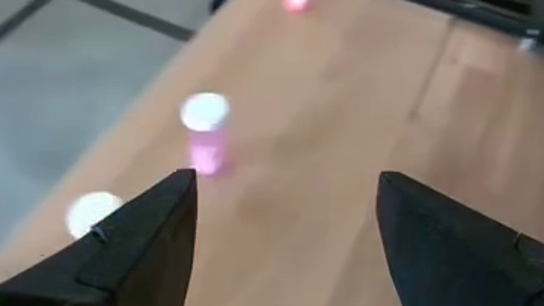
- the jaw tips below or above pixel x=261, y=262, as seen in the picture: above
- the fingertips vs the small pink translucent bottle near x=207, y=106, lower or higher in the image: lower
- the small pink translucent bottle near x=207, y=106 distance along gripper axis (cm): 19.1
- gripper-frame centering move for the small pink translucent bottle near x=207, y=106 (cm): left: 3.9, then down: 4.7
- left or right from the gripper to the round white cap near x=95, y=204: left
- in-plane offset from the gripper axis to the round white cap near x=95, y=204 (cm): left: 9.4, then down: 8.0
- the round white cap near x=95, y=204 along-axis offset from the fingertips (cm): 13.0
